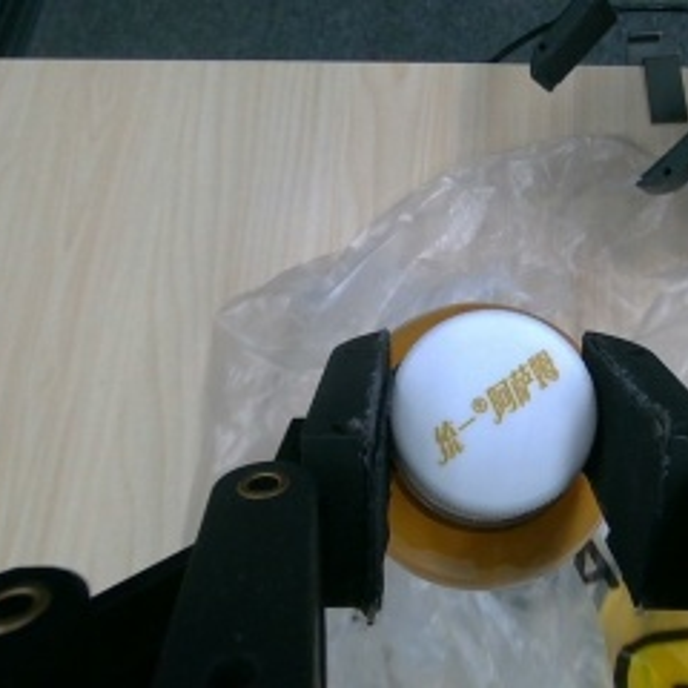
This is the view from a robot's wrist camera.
Q1. Can I get the width of the white cap?
A1. 0.029 m.

